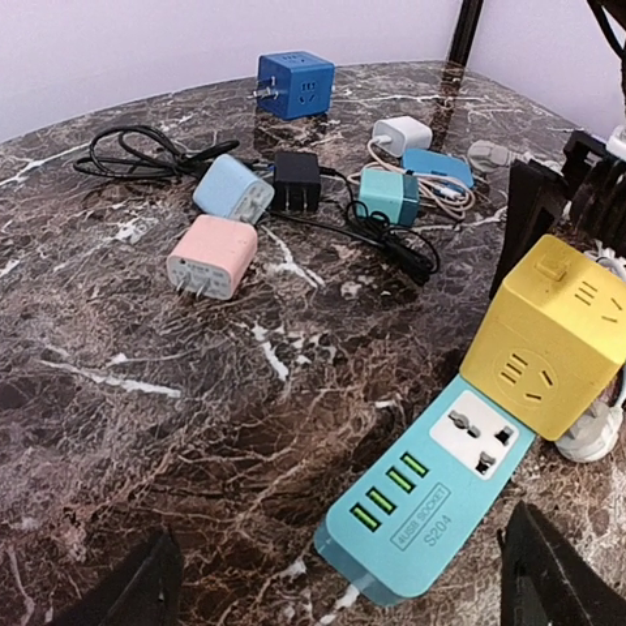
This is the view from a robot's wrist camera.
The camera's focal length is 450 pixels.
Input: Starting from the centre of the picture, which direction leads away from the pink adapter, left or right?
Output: right
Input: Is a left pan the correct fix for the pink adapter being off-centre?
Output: yes
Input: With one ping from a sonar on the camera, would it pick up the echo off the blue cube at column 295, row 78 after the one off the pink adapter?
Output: yes
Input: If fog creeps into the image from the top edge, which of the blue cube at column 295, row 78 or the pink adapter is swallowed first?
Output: the blue cube
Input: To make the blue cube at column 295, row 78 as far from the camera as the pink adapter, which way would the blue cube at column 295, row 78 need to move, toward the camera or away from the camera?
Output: toward the camera
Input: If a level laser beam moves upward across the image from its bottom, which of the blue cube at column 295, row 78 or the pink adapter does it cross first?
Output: the pink adapter
